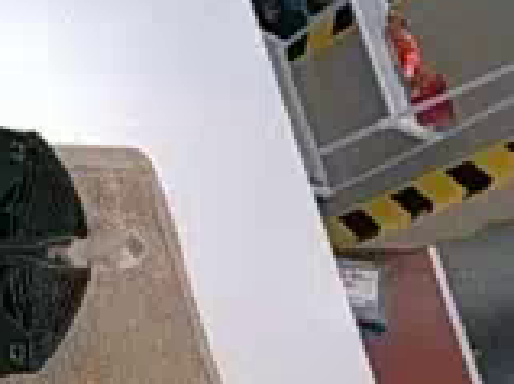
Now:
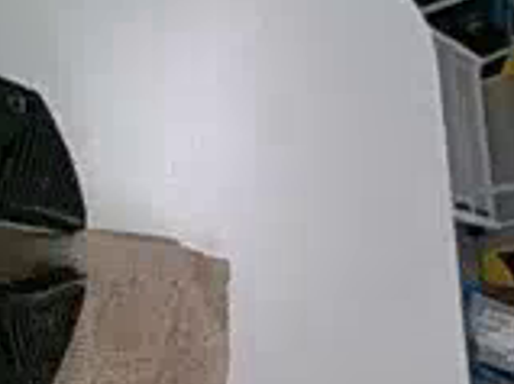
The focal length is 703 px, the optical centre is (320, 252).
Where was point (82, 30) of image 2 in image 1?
out of view
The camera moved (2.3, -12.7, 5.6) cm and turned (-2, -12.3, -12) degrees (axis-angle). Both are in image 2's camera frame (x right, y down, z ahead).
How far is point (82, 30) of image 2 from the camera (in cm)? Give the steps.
In image 1: out of view, so can't triangulate
Depth ≈ 26.2 cm
